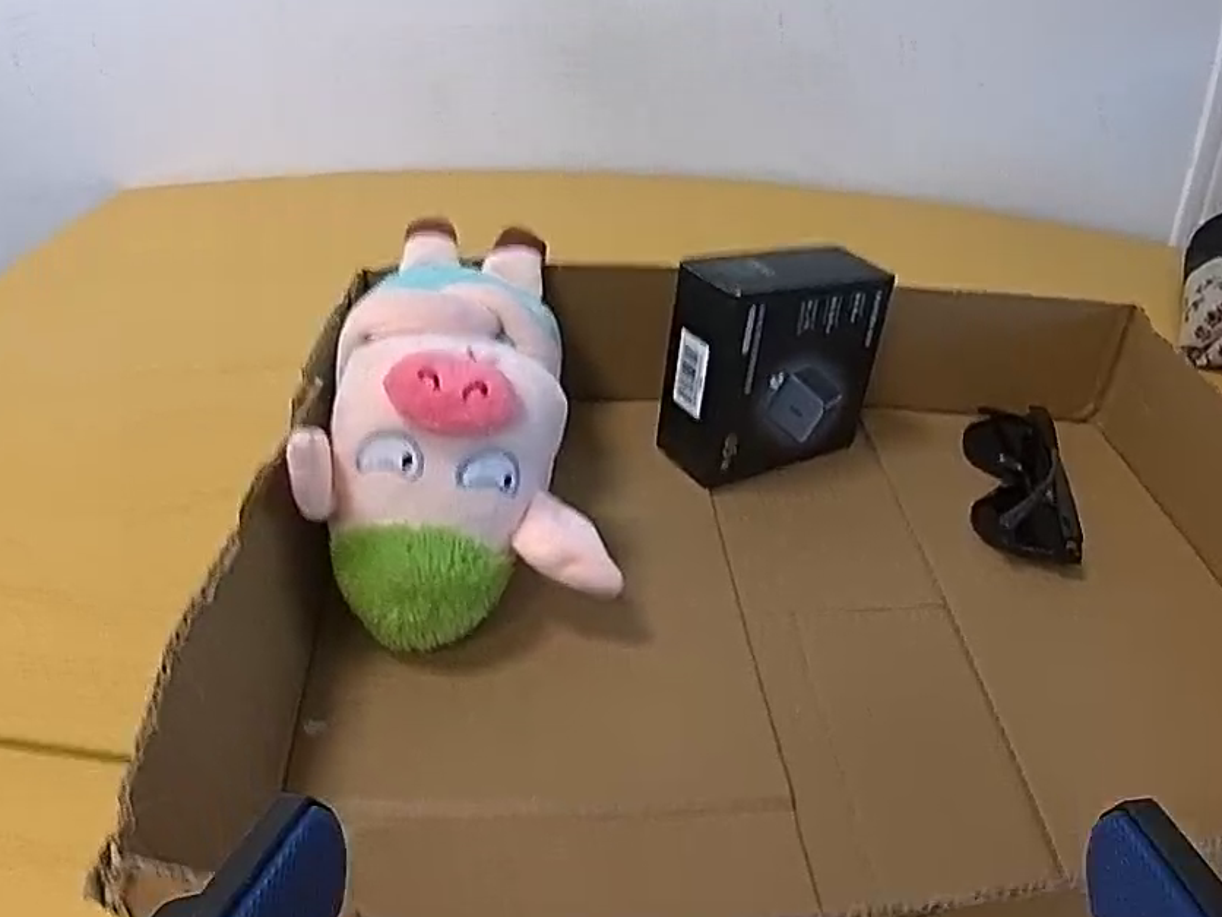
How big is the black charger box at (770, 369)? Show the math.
Real size ≈ 10.9 cm
Endpoints: (754, 474), (790, 249)
Apparent size = √((790 - 754)² + (474 - 249)²) = 228 px
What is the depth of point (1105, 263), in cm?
89.7
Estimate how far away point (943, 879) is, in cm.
26.7
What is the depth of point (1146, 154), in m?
0.942
